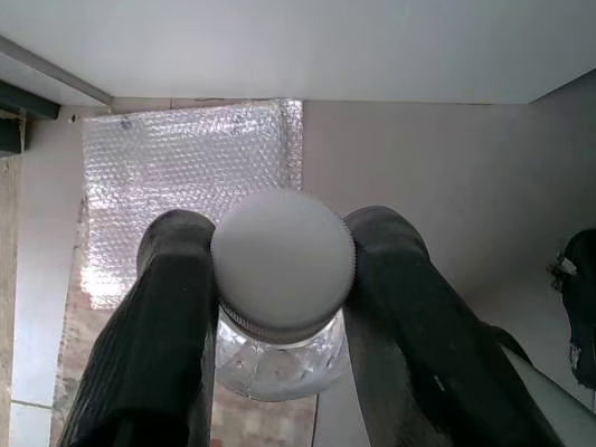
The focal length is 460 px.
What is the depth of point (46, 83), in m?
0.569
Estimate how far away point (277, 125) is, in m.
0.625
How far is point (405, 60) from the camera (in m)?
0.443
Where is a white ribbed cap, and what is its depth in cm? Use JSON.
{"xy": [282, 248], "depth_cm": 8.1}
